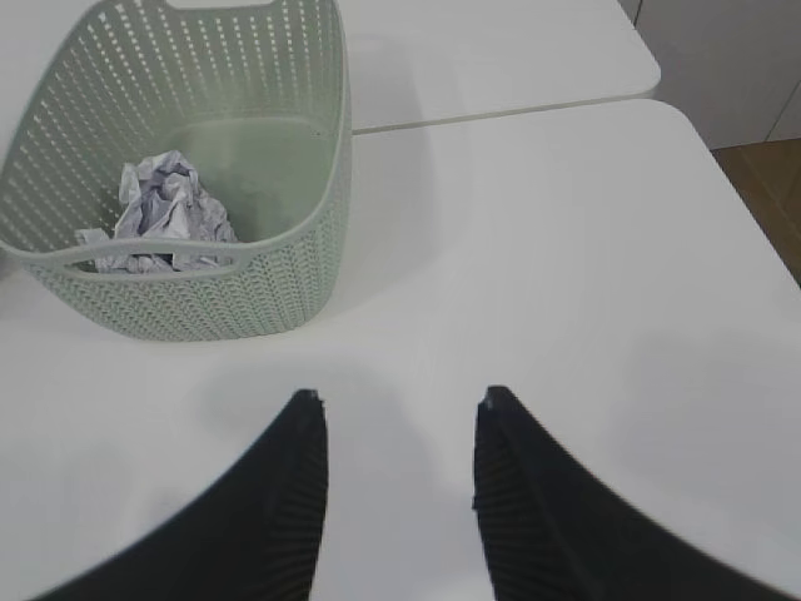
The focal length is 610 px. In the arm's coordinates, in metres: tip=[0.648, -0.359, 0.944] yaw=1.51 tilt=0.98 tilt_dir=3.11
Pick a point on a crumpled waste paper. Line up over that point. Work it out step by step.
Crumpled waste paper: pixel (163, 208)
Spot straight below the gripper: (409, 542)
Error right in the picture ≈ -0.127 m
Error up in the picture ≈ 0.164 m
Picture right, in the arm's axes = (cos(yaw), sin(yaw)) = (cos(1.51), sin(1.51)) = (0.061, 0.998)
Picture up, in the arm's axes = (-sin(yaw), cos(yaw)) = (-0.998, 0.061)
Move = error right × picture right + error up × picture up = -0.127 × (0.061, 0.998) + 0.164 × (-0.998, 0.061) = (-0.171, -0.117) m
Goal = tip + move = (0.648, -0.359) + (-0.171, -0.117) = (0.477, -0.476) m
Length of the move = √((-0.171)² + (-0.117)²) = 0.207 m
Lined up to begin with (within 0.02 m)? 0.207 ≥ 0.02, so no
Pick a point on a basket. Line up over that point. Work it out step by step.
Basket: pixel (189, 301)
Spot straight below the gripper: (409, 542)
Error right in the picture ≈ -0.095 m
Error up in the picture ≈ 0.094 m
Picture right, in the arm's axes = (cos(yaw), sin(yaw)) = (cos(1.51), sin(1.51)) = (0.061, 0.998)
Picture up, in the arm's axes = (-sin(yaw), cos(yaw)) = (-0.998, 0.061)
Move = error right × picture right + error up × picture up = -0.095 × (0.061, 0.998) + 0.094 × (-0.998, 0.061) = (-0.100, -0.089) m
Goal = tip + move = (0.648, -0.359) + (-0.100, -0.089) = (0.548, -0.448) m
Length of the move = √((-0.100)² + (-0.089)²) = 0.134 m
Lined up to begin with (within 0.02 m)? 0.134 ≥ 0.02, so no
